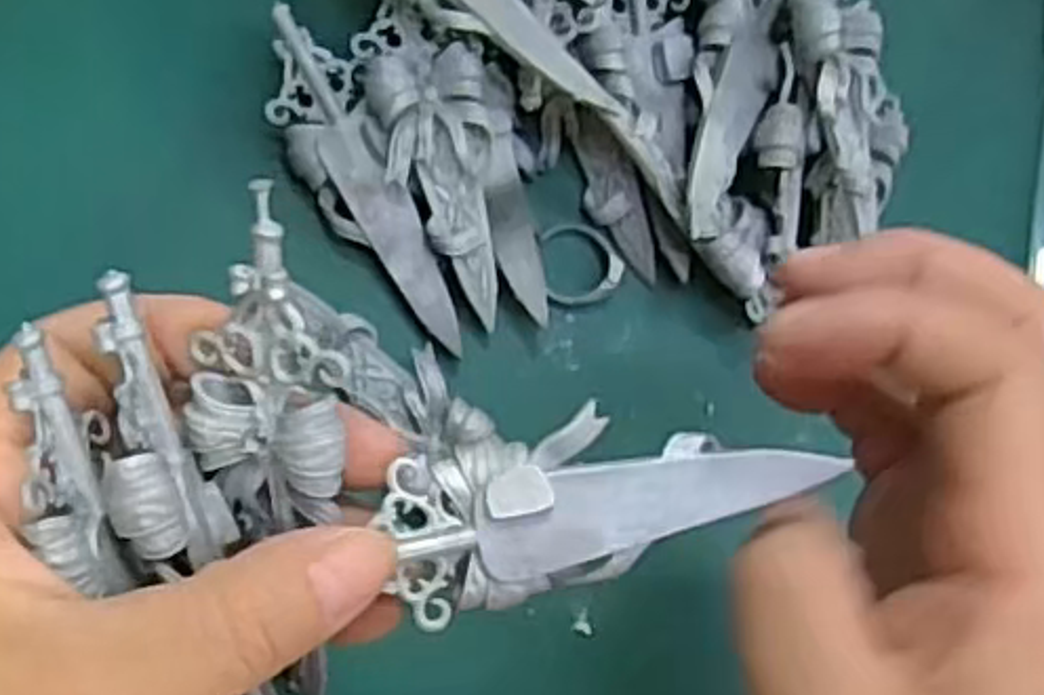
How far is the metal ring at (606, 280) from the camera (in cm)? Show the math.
Edge pixels: (579, 221), (579, 308)
Real span ≈ 2.4 cm
Span in pixels = 308 - 221 = 87 px
Focal length ≈ 1220 px
Depth = focal length * real span / span in pixels = 1220 * 2.4 / 87 = 33.7 cm
